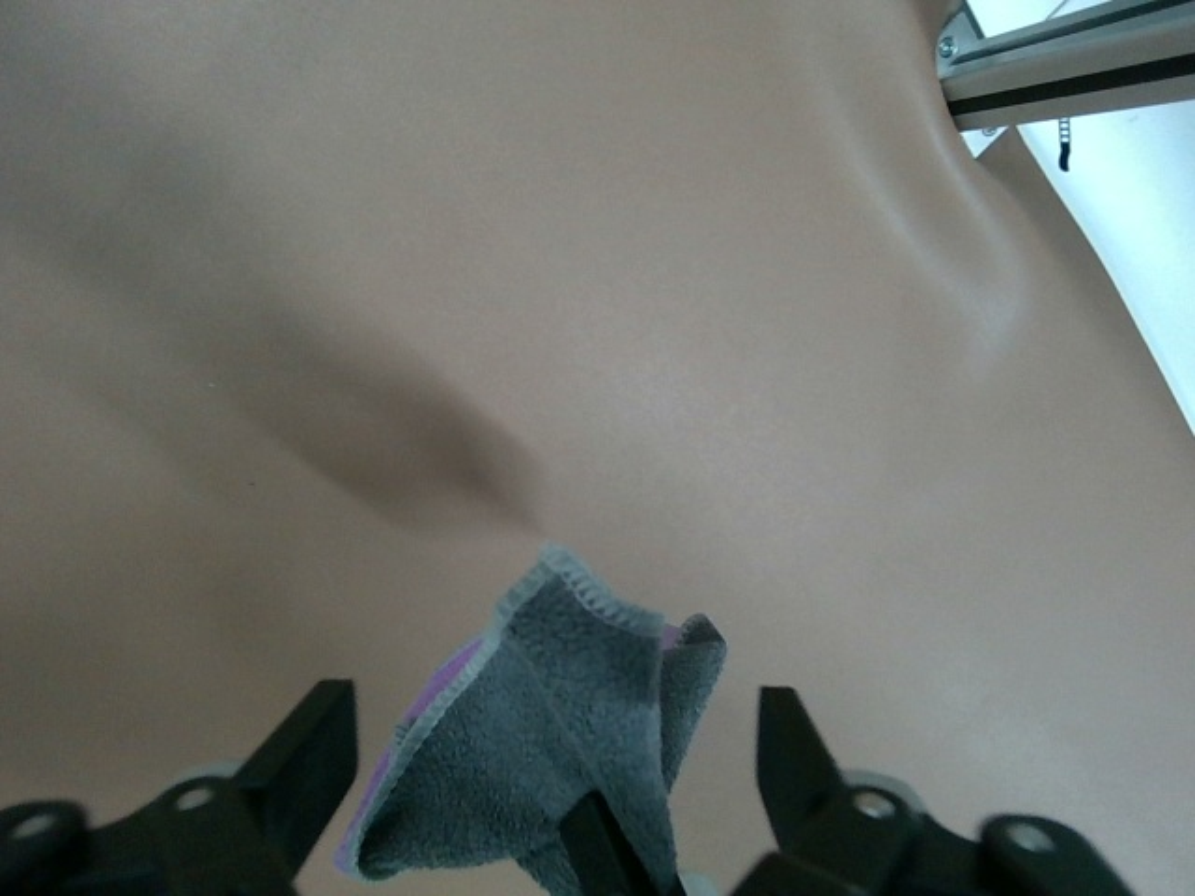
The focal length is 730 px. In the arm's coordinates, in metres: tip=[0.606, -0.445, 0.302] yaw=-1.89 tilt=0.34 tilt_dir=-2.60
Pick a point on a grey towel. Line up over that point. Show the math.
Grey towel: at (579, 695)
Where the gripper would land: (557, 729)
Offset right in the picture: about 0.003 m
Offset up in the picture: about 0.015 m
Picture right, in the arm's axes = (cos(yaw), sin(yaw)) = (cos(-1.89), sin(-1.89)) = (-0.314, -0.949)
Picture up, in the arm's axes = (-sin(yaw), cos(yaw)) = (0.949, -0.314)
Move = offset right * picture right + offset up * picture up = 0.003 * (-0.314, -0.949) + 0.015 * (0.949, -0.314) = (0.013, -0.008) m
New position = tip + move = (0.606, -0.445) + (0.013, -0.008) = (0.619, -0.453) m
Length of the move = sqrt(0.013^2 + (-0.008)^2) = 0.015 m
Lined up before moving (within 0.02 m)? 0.015 < 0.02, so yes
